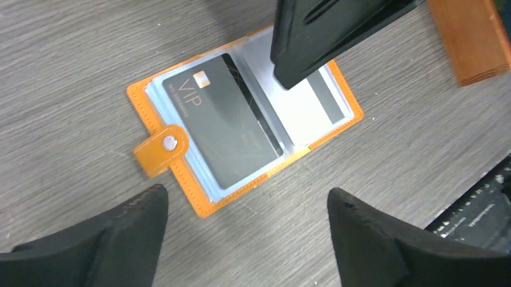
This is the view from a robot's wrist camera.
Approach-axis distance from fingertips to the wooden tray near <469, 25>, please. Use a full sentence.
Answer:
The gripper's remaining advance to be level with the wooden tray near <469, 25> is 18.5 cm.
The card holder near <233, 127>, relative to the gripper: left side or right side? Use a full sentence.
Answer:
The card holder near <233, 127> lies to the gripper's left.
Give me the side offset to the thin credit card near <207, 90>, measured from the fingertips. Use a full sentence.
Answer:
The lateral move that lines the hand up with the thin credit card near <207, 90> is 2.9 cm left.
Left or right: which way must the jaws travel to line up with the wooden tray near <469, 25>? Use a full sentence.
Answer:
From the hand's current position, the wooden tray near <469, 25> is to the right.
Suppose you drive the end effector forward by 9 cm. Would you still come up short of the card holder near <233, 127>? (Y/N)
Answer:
N.
